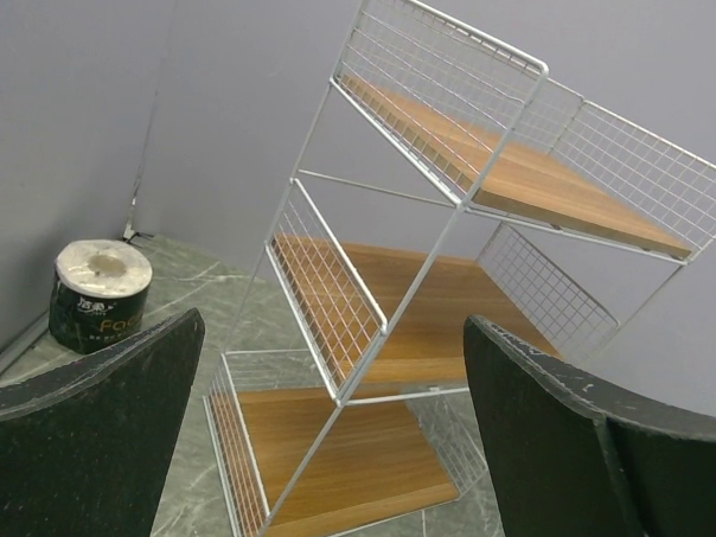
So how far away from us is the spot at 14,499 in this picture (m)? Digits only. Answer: 0.067
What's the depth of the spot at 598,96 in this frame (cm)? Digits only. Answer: 64.1
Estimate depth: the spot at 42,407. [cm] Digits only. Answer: 7.4
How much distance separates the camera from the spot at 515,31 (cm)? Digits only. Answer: 61.5
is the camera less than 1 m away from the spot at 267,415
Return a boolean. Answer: true
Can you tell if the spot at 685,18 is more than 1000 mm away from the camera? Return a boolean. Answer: false
